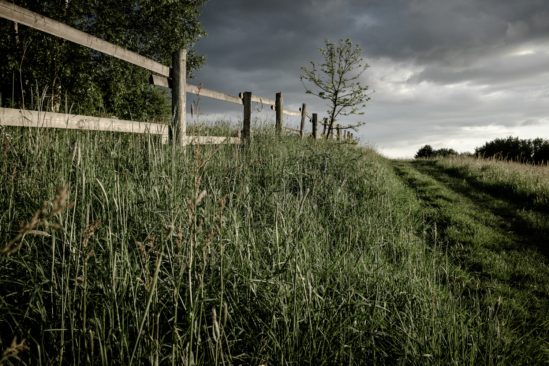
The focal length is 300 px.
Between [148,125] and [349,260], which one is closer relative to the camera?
[349,260]

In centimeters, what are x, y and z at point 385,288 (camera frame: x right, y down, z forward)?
(75, 72, 203)

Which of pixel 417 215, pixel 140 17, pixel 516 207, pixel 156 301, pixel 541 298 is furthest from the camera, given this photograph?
pixel 140 17

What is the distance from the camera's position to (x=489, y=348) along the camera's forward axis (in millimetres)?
1674

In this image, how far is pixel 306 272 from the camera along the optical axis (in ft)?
6.10

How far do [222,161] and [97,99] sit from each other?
41.3 ft

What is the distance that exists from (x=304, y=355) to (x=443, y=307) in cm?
123

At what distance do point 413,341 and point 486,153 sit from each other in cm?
3359

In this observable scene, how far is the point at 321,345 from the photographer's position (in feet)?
5.25

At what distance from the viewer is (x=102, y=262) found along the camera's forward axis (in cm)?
165

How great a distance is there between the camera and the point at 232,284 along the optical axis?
169cm

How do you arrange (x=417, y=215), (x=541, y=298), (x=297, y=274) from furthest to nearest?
(x=417, y=215) → (x=541, y=298) → (x=297, y=274)

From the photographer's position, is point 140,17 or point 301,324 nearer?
point 301,324

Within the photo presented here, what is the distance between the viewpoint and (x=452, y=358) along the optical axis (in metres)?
1.56

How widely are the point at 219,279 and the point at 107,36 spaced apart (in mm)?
17362

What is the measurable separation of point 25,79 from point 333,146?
13.3 meters

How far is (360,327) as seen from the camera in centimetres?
158

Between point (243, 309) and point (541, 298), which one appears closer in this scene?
point (243, 309)

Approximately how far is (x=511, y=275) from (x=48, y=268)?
15.8 feet

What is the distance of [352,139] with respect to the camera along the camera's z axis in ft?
49.9

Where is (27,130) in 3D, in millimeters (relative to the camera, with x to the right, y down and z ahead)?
(-3213, -688, 3885)

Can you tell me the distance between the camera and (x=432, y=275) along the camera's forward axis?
2.80m

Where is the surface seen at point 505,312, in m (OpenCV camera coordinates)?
(2.22, 1.24, 2.87)
